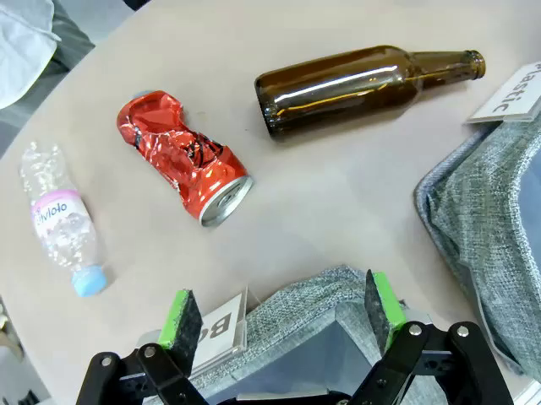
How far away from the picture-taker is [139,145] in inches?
9.31

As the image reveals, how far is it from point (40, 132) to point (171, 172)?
0.23 meters

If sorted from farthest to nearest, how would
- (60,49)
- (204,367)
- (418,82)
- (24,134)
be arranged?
(60,49), (24,134), (418,82), (204,367)

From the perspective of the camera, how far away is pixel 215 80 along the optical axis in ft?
0.87

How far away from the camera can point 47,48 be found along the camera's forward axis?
0.39 metres

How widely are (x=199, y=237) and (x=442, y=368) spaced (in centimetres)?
20.9

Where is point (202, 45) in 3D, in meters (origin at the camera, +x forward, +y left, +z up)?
(0.271, 0.068, 0.161)

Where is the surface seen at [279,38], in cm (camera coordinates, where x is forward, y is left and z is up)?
(26.0, -0.8, 15.9)

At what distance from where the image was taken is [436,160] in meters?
0.23

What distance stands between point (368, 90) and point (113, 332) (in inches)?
12.23

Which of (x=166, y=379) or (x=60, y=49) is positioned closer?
(x=166, y=379)

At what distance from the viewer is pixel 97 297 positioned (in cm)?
26.3

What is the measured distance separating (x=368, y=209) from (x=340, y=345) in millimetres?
111

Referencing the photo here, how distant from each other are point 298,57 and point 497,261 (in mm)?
227

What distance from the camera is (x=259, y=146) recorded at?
25.2cm

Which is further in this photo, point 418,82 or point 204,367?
point 418,82

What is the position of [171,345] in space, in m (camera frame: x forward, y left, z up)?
(0.097, 0.035, -0.049)

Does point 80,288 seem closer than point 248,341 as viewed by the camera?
No

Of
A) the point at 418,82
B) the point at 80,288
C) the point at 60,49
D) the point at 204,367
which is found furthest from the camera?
the point at 60,49

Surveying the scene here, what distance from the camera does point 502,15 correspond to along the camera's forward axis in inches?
8.92

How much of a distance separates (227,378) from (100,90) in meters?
0.32

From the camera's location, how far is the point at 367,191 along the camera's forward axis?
0.24 meters

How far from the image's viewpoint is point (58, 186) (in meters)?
0.25
